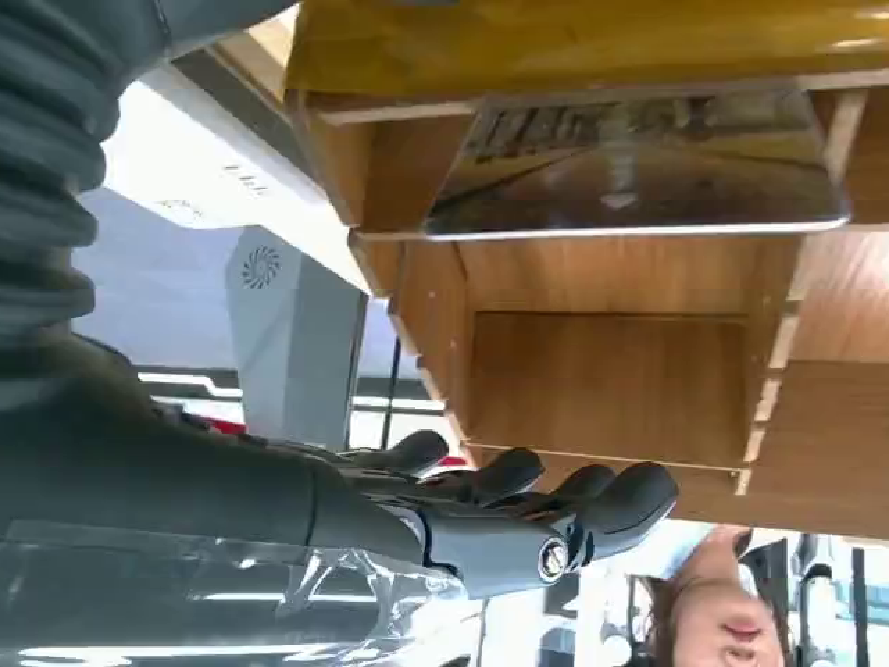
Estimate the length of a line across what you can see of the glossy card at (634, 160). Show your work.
Real size ≈ 5.4 cm
Opposite edges: (451, 165), (824, 156)
Size in the image = √((824 − 451)² + (165 − 156)²) = 373 px
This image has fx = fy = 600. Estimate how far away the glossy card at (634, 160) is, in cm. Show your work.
Depth = focal length × real size ÷ size in the image = 600 × 5.4 ÷ 373 = 8.7 cm
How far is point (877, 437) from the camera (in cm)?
20.7
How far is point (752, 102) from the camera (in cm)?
9.4
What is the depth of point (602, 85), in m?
0.10
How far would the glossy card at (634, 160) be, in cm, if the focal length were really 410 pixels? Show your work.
Depth = focal length × real size ÷ size in the image = 410 × 5.4 ÷ 373 = 5.9 cm
